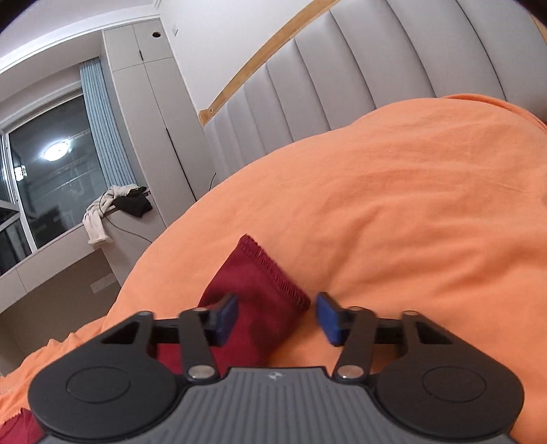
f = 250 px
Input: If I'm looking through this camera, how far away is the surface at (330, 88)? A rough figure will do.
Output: 0.6 m.
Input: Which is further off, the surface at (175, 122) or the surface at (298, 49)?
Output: The surface at (175, 122).
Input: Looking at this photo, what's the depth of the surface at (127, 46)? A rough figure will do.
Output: 1.3 m.
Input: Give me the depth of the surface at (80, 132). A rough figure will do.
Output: 1.8 m.
